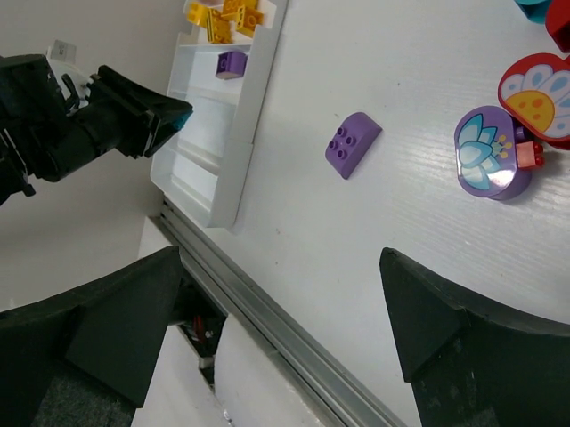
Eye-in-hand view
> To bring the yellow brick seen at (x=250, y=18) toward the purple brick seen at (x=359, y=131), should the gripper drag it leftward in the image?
no
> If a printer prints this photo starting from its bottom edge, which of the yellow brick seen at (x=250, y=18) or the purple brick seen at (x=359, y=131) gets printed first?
the purple brick
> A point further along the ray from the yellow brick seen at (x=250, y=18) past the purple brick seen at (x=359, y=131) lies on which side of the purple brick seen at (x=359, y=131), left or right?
right
